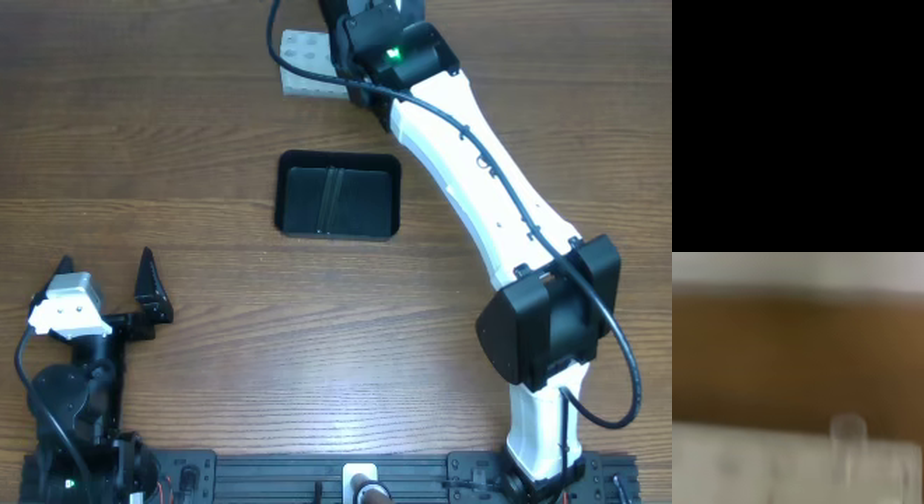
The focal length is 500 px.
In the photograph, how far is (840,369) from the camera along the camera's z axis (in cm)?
38.5

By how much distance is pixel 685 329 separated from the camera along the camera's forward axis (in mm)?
403

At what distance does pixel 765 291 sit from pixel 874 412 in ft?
0.438

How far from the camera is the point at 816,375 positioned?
384 millimetres

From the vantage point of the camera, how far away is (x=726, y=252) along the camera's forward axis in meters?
0.390

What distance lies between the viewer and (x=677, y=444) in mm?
275

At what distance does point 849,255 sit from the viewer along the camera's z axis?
0.384m

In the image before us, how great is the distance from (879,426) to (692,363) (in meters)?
0.145

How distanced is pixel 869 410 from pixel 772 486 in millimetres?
124

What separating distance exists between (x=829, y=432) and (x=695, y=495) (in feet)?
0.391

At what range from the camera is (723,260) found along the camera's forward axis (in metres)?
0.399

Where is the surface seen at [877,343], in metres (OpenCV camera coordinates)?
(0.063, -0.027, 0.395)

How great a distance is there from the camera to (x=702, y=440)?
27.6cm

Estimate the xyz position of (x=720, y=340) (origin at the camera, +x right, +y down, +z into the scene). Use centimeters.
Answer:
(-5.6, -2.8, 39.8)

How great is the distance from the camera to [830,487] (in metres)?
0.268

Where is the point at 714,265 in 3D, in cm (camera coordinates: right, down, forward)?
(-6.0, -8.5, 40.3)

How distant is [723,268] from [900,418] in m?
0.177
